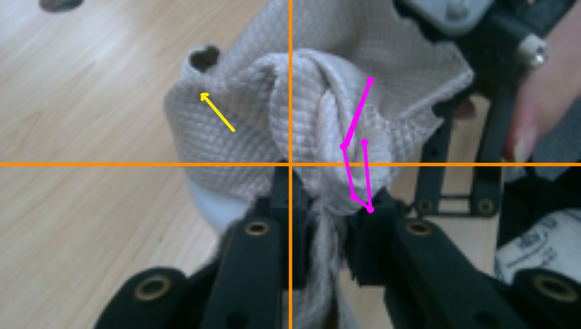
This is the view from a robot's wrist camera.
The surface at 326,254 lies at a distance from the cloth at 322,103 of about 4.5 cm.
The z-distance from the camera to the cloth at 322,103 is 9.2 cm.
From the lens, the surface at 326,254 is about 8.4 cm away.
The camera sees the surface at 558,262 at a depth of 24.4 cm.
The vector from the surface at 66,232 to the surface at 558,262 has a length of 39.4 cm.
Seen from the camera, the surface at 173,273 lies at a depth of 6.2 cm.
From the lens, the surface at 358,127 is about 9.3 cm away.
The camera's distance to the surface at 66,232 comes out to 22.3 cm.
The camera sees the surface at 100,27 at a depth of 32.6 cm.
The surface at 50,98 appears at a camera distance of 28.0 cm.
